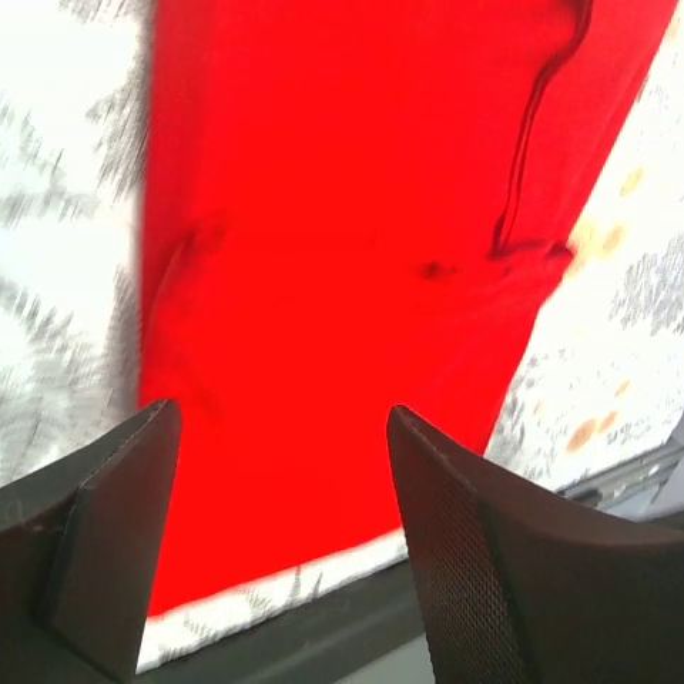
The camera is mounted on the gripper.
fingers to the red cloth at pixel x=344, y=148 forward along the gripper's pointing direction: 101 millimetres.
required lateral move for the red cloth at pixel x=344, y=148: Right.
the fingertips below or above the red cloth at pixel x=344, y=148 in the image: Below.
